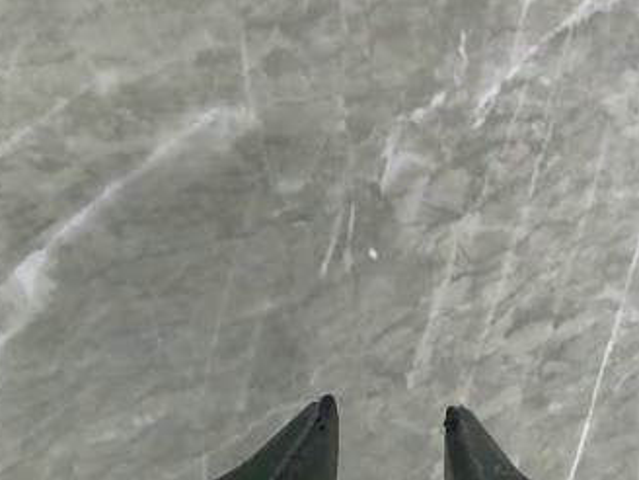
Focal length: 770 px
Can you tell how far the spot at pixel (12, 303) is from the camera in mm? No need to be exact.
254 millimeters.
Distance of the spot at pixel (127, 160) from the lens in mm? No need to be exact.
263 millimeters.
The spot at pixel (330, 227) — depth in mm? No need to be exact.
293 millimeters.
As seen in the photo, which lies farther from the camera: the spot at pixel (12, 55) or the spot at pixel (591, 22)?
The spot at pixel (591, 22).
